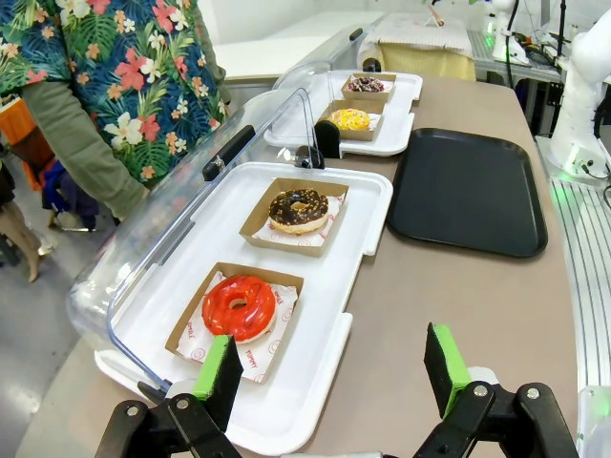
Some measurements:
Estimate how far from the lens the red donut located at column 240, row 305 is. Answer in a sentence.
From the viewpoint of this photo, the red donut located at column 240, row 305 is 41.8 cm away.
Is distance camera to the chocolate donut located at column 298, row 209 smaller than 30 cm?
no
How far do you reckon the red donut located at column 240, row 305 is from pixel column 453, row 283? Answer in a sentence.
Measured point to point, the red donut located at column 240, row 305 and pixel column 453, row 283 are 28.1 cm apart.
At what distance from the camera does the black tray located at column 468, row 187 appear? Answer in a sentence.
Judging by eye, the black tray located at column 468, row 187 is 56.2 cm from the camera.
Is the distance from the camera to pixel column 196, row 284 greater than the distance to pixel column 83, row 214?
no
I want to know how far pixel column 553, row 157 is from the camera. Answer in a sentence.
From where the picture was taken, pixel column 553, row 157 is about 80.8 cm away.
